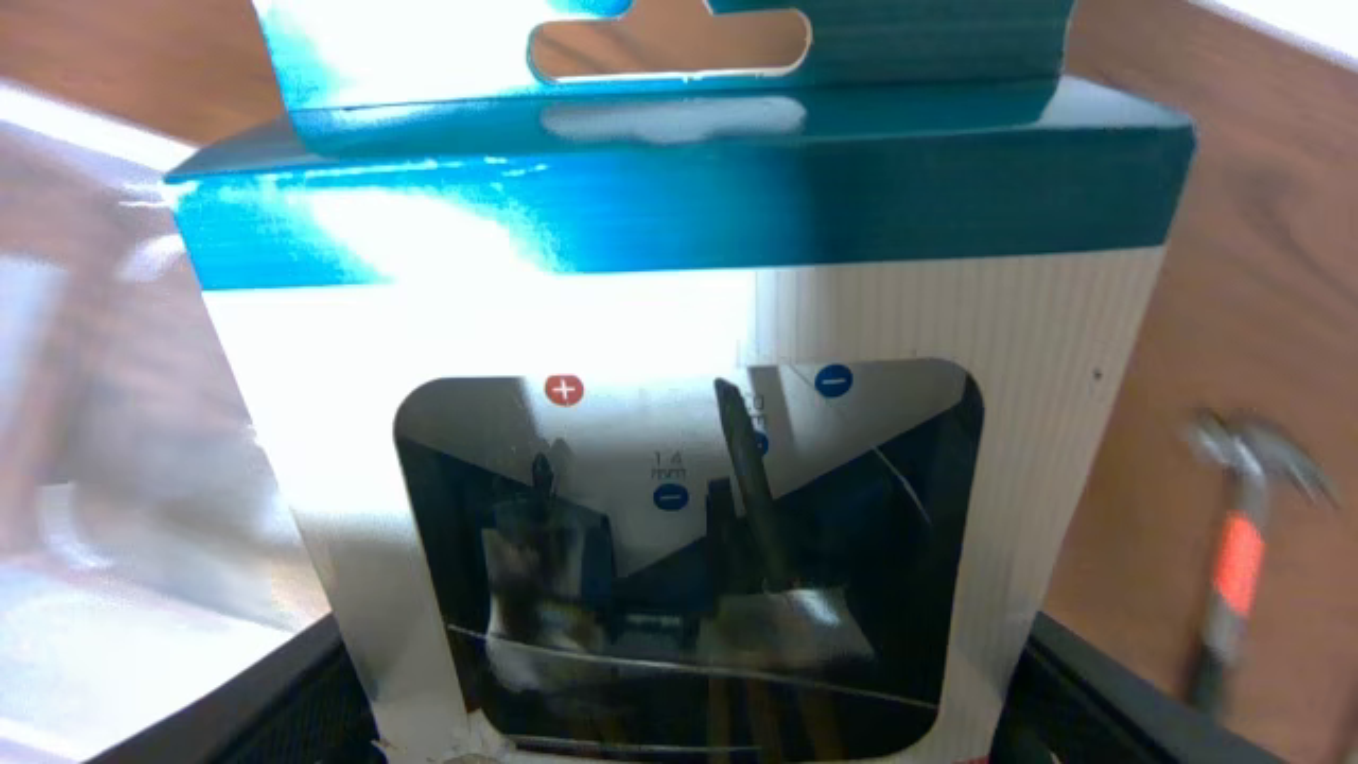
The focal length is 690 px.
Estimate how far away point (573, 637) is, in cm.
7.6
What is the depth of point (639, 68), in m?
0.305
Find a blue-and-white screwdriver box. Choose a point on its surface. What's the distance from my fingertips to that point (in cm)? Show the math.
Where the fingertips would meet: pixel (671, 631), depth ≈ 9.5 cm
Blue-and-white screwdriver box: pixel (506, 251), depth ≈ 5.4 cm
Ahead = object depth − fingertip depth = 5.4 − 9.5 = -4.1 cm
Right of the fingertips ≈ -1.3 cm
Down from the fingertips ≈ -4.5 cm
Distance = √(ahead² + right² + down²) = √((-4.1)² + (-1.3)² + (-4.5)²) = 6.2 cm
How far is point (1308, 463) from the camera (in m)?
0.326
